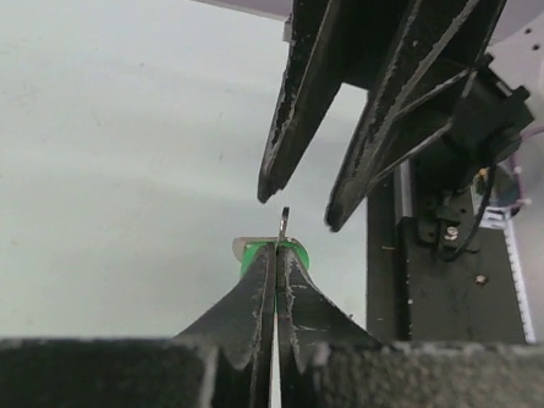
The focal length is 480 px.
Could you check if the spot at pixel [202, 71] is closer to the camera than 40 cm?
No
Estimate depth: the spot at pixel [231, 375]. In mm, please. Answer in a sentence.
Measured from the camera, the spot at pixel [231, 375] is 42 mm away.
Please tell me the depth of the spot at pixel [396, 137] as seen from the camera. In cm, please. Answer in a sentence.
Relative to the camera, the spot at pixel [396, 137] sits at a depth of 16.6 cm.
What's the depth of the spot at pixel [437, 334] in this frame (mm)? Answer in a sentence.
Looking through the camera, the spot at pixel [437, 334] is about 438 mm away.
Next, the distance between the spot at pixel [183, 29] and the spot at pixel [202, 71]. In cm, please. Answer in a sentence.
The segment joining the spot at pixel [183, 29] and the spot at pixel [202, 71] has a length of 8.1 cm.
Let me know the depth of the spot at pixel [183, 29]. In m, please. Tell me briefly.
The spot at pixel [183, 29] sits 0.622 m from the camera.
